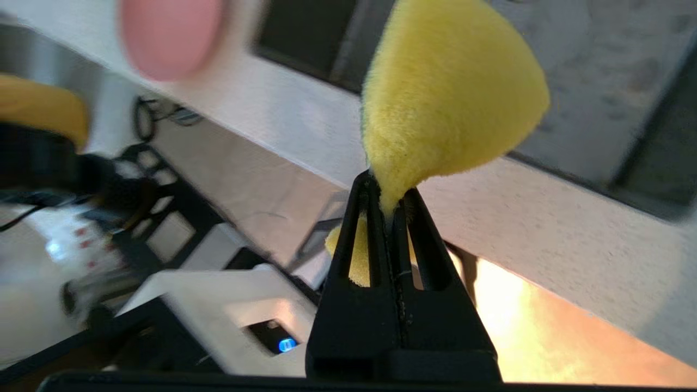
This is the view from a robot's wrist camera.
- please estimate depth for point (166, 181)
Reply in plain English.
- Point (166, 181) is at a depth of 0.540 meters.
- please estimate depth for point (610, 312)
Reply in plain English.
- Point (610, 312) is at a depth of 0.305 meters.
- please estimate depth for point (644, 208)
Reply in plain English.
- Point (644, 208) is at a depth of 0.313 meters.
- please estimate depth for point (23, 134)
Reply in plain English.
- Point (23, 134) is at a depth of 0.380 meters.
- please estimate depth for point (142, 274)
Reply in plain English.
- Point (142, 274) is at a depth of 0.506 meters.
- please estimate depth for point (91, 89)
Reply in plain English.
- Point (91, 89) is at a depth of 1.963 meters.
